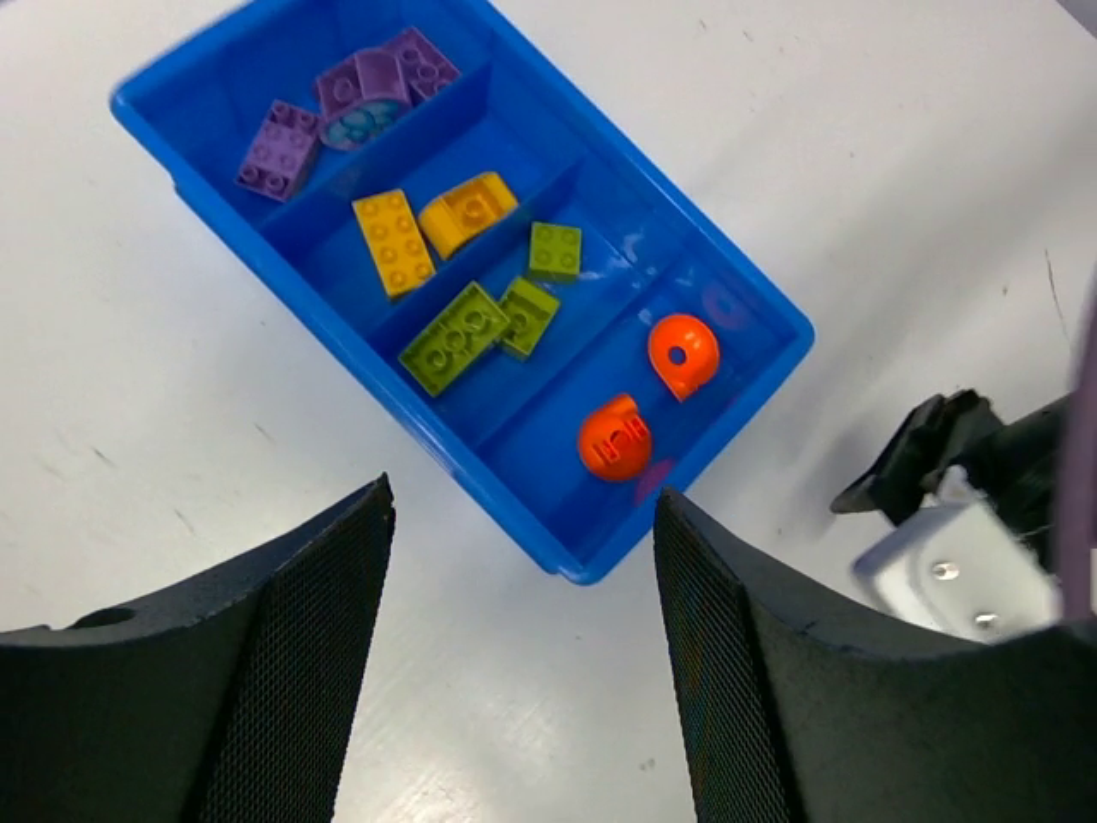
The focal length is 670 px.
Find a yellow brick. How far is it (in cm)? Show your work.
Position in the image: (386, 222)
Edge pixels: (370, 251), (418, 232)
Span in pixels = √((418 − 370)² + (251 − 232)²) = 52 px
Real span ≈ 3.1 cm
Depth = focal length × real span / span in pixels = 670 × 3.1 / 52 = 39.9 cm
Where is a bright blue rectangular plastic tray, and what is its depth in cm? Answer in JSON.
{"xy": [511, 119], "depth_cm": 43.4}
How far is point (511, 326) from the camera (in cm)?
40.4
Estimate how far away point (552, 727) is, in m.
0.388
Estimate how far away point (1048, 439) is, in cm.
25.3
